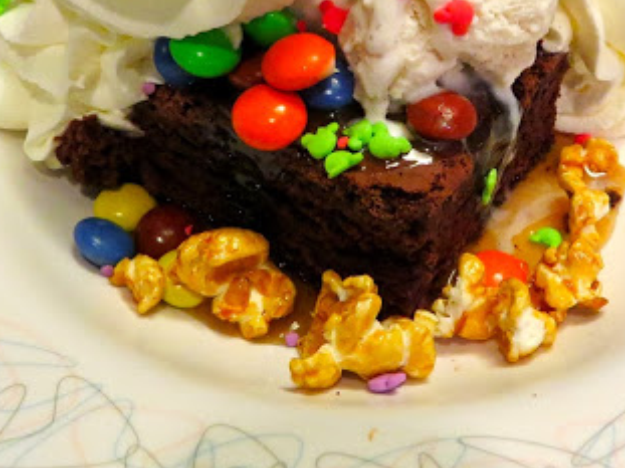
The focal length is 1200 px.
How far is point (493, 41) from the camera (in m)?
0.221
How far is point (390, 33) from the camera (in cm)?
21.5
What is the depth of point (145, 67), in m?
0.238
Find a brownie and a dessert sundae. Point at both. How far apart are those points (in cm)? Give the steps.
Brownie: at (314, 203), depth ≈ 22.7 cm
Dessert sundae: at (336, 19), depth ≈ 22.2 cm
Gap across the image ≈ 3.5 cm
Depth gap = 22.7 - 22.2 = 0.5 cm
Straight-line distance = √(gap across the image² + depth gap²) = √(3.5² + 0.5²) = 3.5 cm
